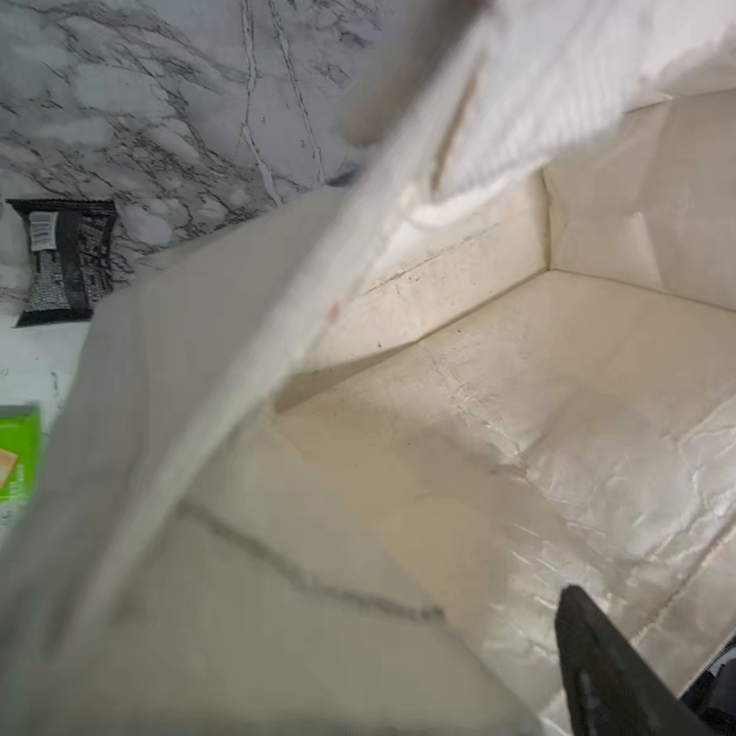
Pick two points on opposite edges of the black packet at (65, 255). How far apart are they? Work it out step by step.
True size ≈ 7.3 cm
Edge pixels: (61, 199), (70, 322)
Apparent size = √((70 - 61)² + (322 - 199)²) = 123 px
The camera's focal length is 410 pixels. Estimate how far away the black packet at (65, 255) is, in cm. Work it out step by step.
Distance = focal length × true size / apparent size = 410 × 7.3 / 123 = 24.3 cm
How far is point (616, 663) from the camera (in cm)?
7.1
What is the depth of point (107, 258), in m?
0.275
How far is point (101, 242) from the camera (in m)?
0.267
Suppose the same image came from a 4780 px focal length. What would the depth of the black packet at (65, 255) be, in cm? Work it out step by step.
Distance = focal length × true size / apparent size = 4780 × 7.3 / 123 = 283.7 cm
